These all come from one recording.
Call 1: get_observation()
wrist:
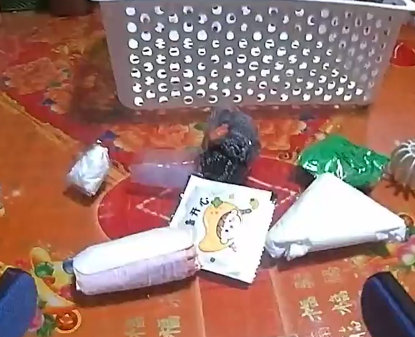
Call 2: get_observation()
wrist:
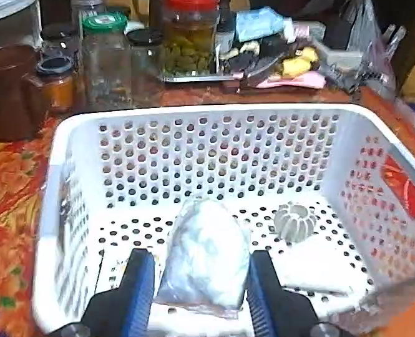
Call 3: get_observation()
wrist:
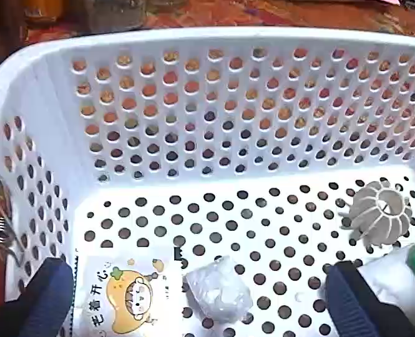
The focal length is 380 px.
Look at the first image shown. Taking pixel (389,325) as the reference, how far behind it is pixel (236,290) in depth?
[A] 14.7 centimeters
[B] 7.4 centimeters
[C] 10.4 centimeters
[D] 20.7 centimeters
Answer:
A
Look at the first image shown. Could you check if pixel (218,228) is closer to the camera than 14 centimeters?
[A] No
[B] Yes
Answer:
A
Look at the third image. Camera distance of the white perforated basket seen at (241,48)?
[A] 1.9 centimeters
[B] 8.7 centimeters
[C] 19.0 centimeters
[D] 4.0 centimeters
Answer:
C
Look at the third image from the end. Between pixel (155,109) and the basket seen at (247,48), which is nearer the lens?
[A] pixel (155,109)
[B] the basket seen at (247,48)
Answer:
B
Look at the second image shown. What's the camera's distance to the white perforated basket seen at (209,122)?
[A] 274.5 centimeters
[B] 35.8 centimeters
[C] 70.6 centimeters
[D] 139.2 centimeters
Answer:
B
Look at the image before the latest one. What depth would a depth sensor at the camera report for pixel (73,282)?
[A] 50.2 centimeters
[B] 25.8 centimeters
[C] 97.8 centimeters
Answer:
B
